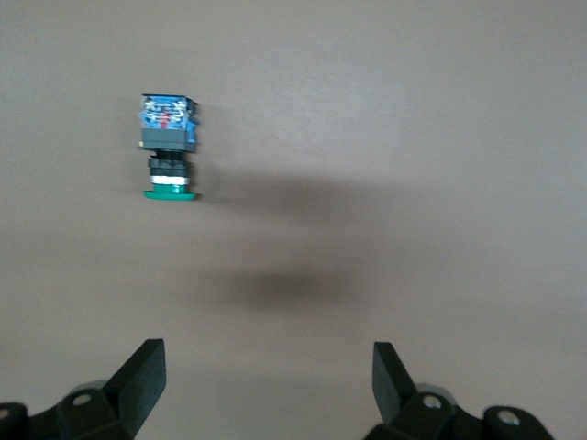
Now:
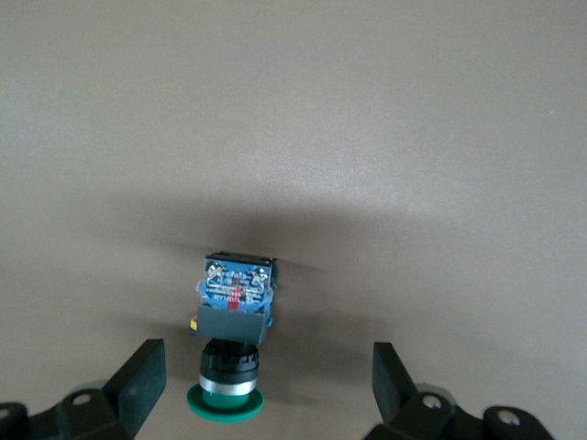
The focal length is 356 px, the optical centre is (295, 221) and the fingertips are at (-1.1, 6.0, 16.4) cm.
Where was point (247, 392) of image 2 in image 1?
[180, 183]
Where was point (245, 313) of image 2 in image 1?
[173, 130]
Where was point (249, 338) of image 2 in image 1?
[177, 146]
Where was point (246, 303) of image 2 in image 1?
[172, 123]
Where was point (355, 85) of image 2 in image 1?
out of view
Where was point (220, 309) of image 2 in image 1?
[156, 129]
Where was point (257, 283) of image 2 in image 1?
[177, 109]
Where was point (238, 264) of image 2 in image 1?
[164, 97]
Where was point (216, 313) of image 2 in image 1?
[154, 131]
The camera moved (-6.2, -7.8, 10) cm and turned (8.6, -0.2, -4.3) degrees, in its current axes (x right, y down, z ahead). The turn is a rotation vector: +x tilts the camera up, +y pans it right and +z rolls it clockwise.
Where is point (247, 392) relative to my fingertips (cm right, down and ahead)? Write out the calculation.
Same point in image 1: (180, 183)
Lens distortion: small
Without the rotation = (180, 183) rotated by (-8.6, 0.2, 4.3) degrees = (183, 228)
Disparity in y = 228 - 392 = -164 px
Pixels from centre = 228 - 221 = 7 px
Depth = (focal length × move down - pixels from centre × move ahead) / disparity = (356 × (-7.8) - 7 × 10) / (-164) = (-2776.8 - 70) / (-164) = -2846.8 / (-164) = 17.4 cm
Right of the camera ≈ -2.4 cm
Down from the camera ≈ 8.5 cm
Offset = (right, down, depth) - fingertips = (-2.4, 8.5, 17.4) - (-1.1, 6.0, 16.4) = (-1.3, 2.5, 1.0) cm
Between the fingers? no
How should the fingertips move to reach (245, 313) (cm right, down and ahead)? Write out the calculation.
Same point in image 1: (173, 130)
Lens distortion: small
Without the rotation = (173, 130) rotated by (-8.6, 0.2, 4.3) degrees = (183, 177)
Disparity in y = 177 - 313 = -136 px
Pixels from centre = 177 - 221 = -44 px
Depth = (focal length × move down - pixels from centre × move ahead) / disparity = (356 × (-7.8) - (-44) × 10) / (-136) = (-2776.8 - (-440)) / (-136) = -2336.8 / (-136) = 17.2 cm
Right of the camera = (x - centre x) × depth / focal length = (245 - 295) × 17.2 / 356 = -2.4 cm
Down from the camera = (y - centre y) × depth / focal length = (313 - 221) × 17.2 / 356 = 4.4 cm
Offset = (right, down, depth) - fingertips = (-2.4, 4.4, 17.2) - (-1.1, 6.0, 16.4) = (-1.3, -1.6, 0.8) cm
Between the fingers? maybe
